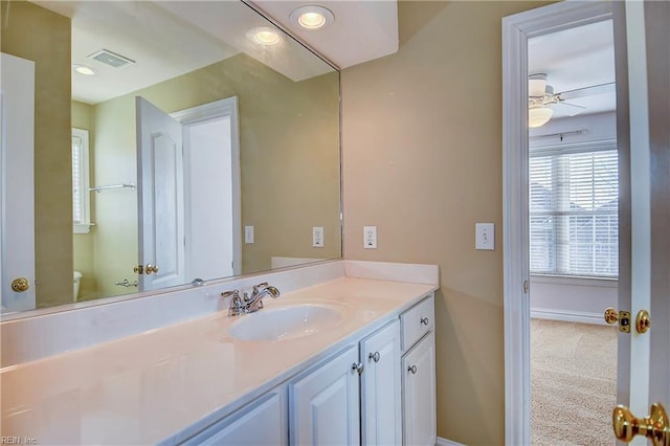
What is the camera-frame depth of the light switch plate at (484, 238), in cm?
162.5
